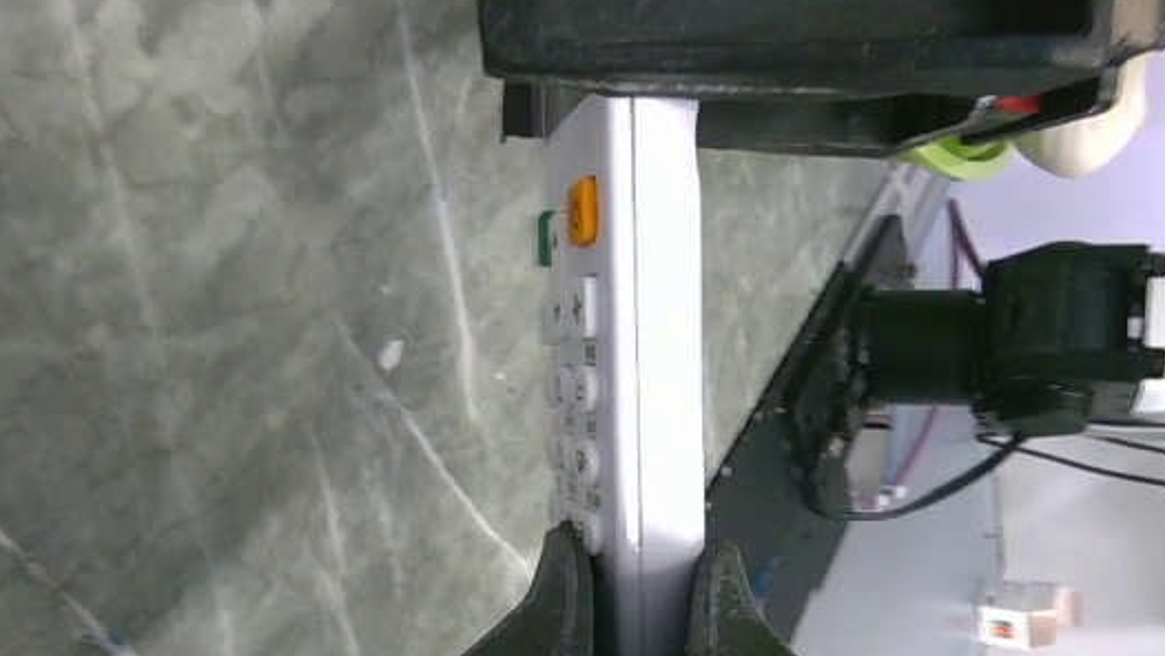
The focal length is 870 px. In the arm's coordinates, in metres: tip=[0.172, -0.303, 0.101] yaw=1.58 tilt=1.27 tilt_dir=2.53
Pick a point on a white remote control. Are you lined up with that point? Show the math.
White remote control: pixel (621, 229)
Spot straight below the gripper: (317, 533)
Offset right in the picture: about -0.027 m (measured parallel to the ground, though from here the point appears right of the landing spot)
Offset up in the picture: about 0.049 m
Picture right, in the arm's axes = (cos(yaw), sin(yaw)) = (cos(1.58), sin(1.58)) = (-0.009, 1.000)
Picture up, in the arm's axes = (-sin(yaw), cos(yaw)) = (-1.000, -0.009)
Move = offset right * picture right + offset up * picture up = -0.027 * (-0.009, 1.000) + 0.049 * (-1.000, -0.009) = (-0.049, -0.027) m
Target = tip + move = (0.172, -0.303) + (-0.049, -0.027) = (0.123, -0.330) m
Distance to move = sqrt((-0.049)^2 + (-0.027)^2) = 0.056 m
Lined up (within 0.02 m)? 0.056 >= 0.02, so no
